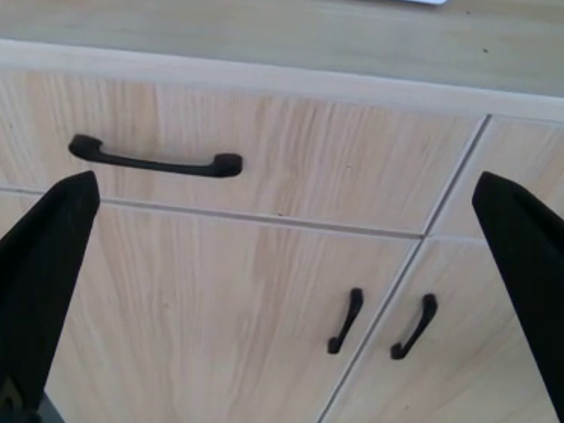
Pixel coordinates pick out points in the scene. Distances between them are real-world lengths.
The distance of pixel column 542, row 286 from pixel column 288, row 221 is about 32.2 centimetres.
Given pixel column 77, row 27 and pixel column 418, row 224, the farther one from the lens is pixel column 418, row 224.
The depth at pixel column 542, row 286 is 10.5 centimetres.
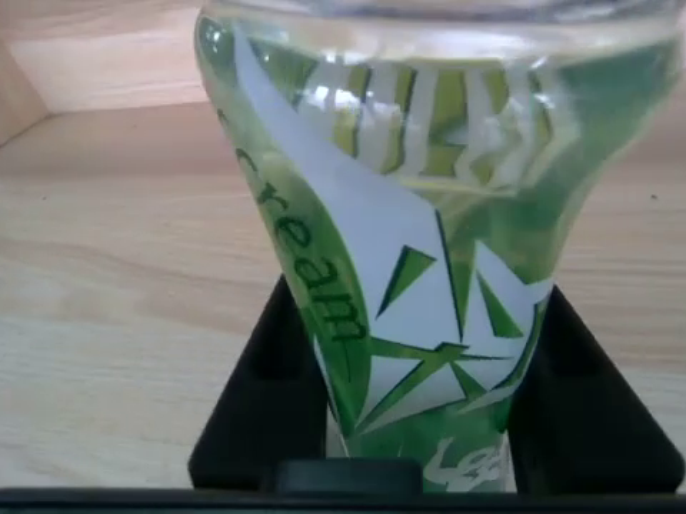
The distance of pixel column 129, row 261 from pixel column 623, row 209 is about 30.1 centimetres.
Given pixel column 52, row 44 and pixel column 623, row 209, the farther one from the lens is pixel column 52, row 44.
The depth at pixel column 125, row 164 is 42.7 centimetres.
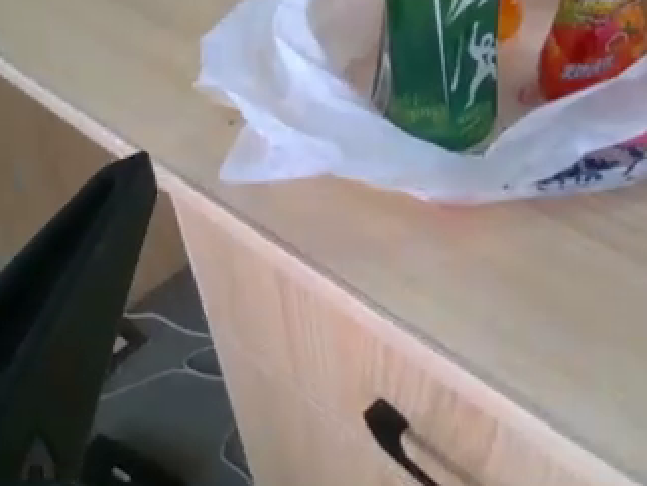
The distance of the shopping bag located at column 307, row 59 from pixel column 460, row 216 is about 11.5 centimetres.
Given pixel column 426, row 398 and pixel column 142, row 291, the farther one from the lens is pixel column 142, row 291.
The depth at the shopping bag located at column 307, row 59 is 33.4 centimetres.
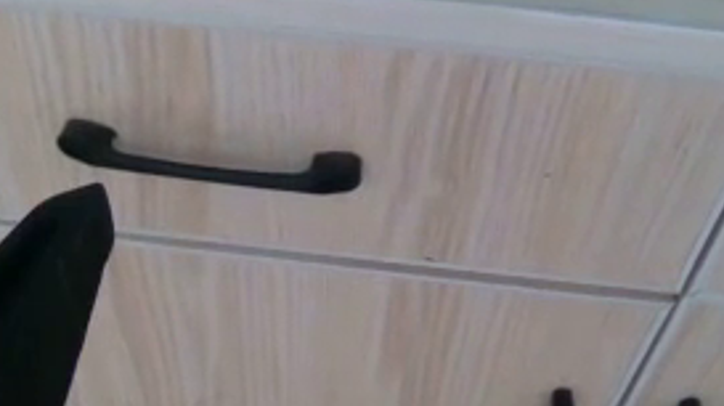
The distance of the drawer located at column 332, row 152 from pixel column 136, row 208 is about 10.3 centimetres.
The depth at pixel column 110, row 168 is 39.8 centimetres.
